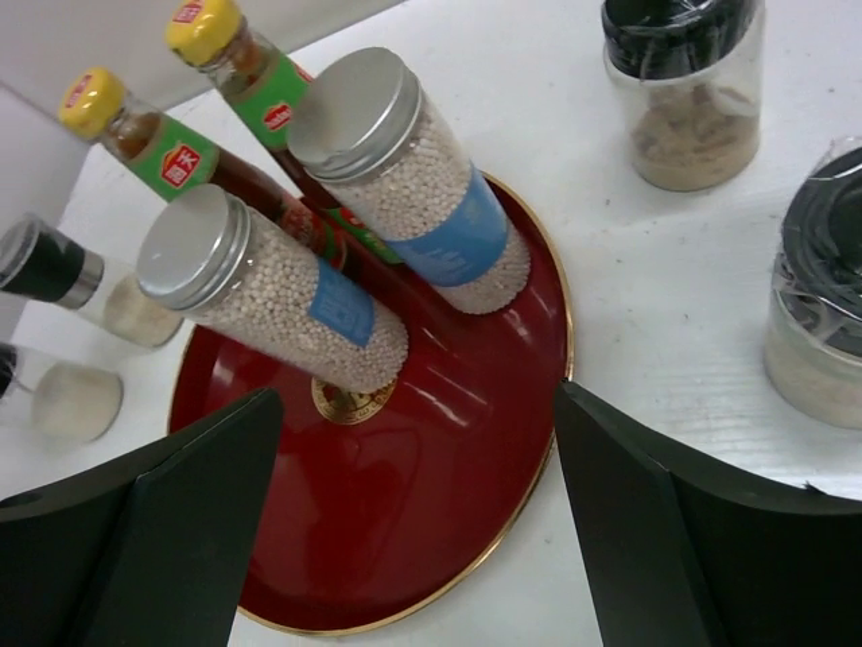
1. From the jaws, how far left or right is the round dark-red tray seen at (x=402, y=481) (millimeters)? Return JSON. Use signs: + is left.
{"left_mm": 13}
2. Along the tool's pointing axis, how far past the tip is the round dark-red tray (millimeters)? Return JSON.
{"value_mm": 47}
